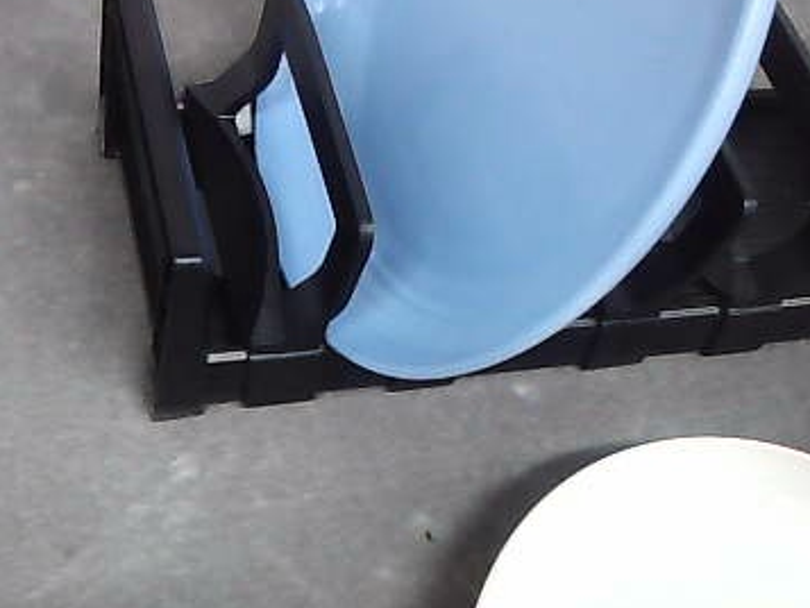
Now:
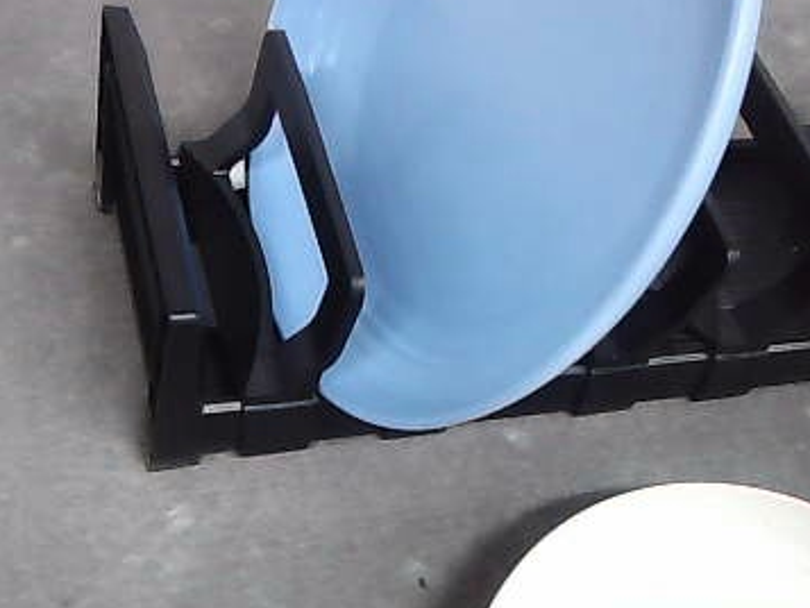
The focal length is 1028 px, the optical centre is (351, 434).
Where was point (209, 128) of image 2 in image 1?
[214, 72]
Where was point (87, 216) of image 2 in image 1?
[90, 161]
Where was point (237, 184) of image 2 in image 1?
[243, 129]
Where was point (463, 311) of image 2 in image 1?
[473, 260]
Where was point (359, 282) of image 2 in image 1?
[368, 228]
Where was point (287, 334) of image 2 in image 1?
[293, 282]
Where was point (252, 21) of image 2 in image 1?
out of view
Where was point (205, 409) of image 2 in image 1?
[210, 358]
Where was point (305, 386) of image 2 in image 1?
[311, 336]
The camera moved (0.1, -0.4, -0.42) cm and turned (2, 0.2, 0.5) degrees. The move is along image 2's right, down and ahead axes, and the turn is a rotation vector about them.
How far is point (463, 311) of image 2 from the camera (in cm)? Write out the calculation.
Same point in image 1: (473, 260)
Lens distortion: small
Without the rotation = (473, 260) rotated by (-2, -0.2, -0.5) degrees = (467, 296)
Shift in y = 296 - 311 = -15 px
Pixels from centre = 296 - 434 = -138 px
Depth = (focal length * move down - pixels from centre * move ahead) / shift = (1028 * (-0.4) - (-138) * (-0.42)) / (-15) = (-411.2 - 57.96) / (-15) = -469.16 / (-15) = 31.3 cm
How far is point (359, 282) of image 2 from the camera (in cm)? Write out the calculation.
Same point in image 1: (368, 228)
Lens distortion: small
Without the rotation = (368, 228) rotated by (-2, -0.2, -0.5) degrees = (363, 265)
Shift in y = 265 - 282 = -17 px
Pixels from centre = 265 - 434 = -169 px
Depth = (focal length * move down - pixels from centre * move ahead) / shift = (1028 * (-0.4) - (-169) * (-0.42)) / (-17) = (-411.2 - 70.98) / (-17) = -482.18 / (-17) = 28.4 cm
